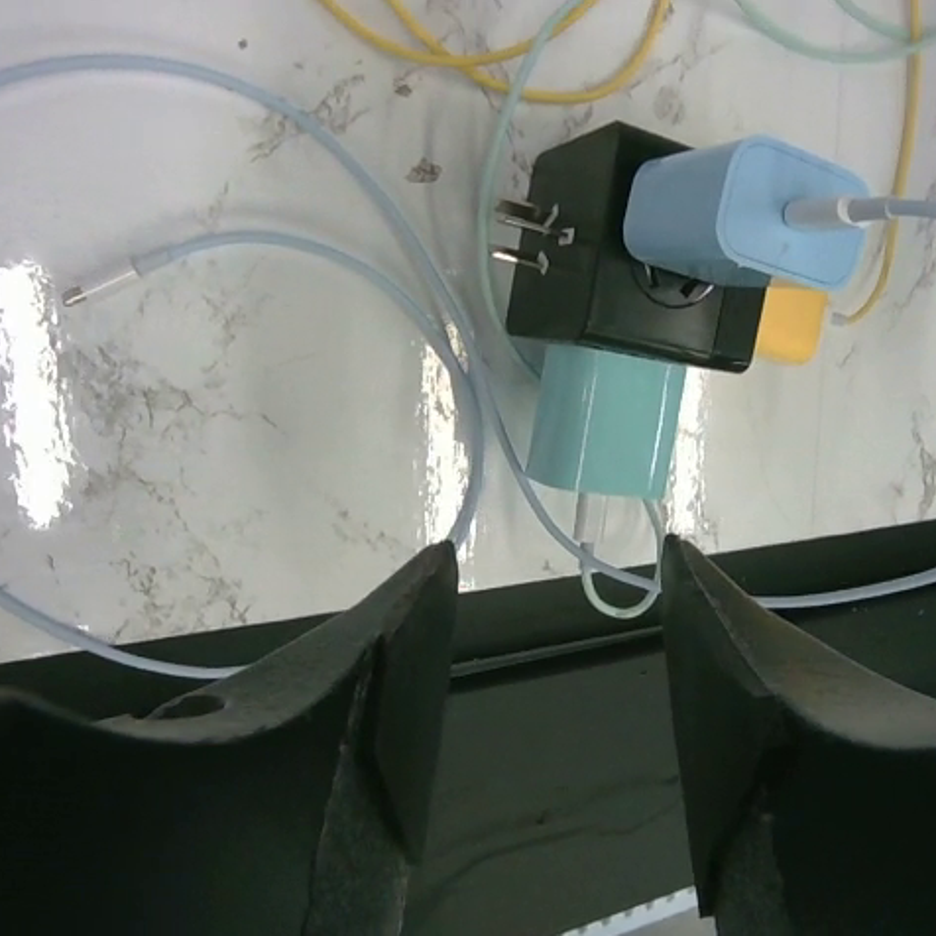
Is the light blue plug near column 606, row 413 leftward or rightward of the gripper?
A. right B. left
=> A.
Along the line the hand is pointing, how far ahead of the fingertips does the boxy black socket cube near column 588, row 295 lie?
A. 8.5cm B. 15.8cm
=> A.
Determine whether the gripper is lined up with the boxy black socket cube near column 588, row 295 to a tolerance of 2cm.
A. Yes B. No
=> A.
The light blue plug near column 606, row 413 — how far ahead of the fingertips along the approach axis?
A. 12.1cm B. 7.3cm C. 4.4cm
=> B.
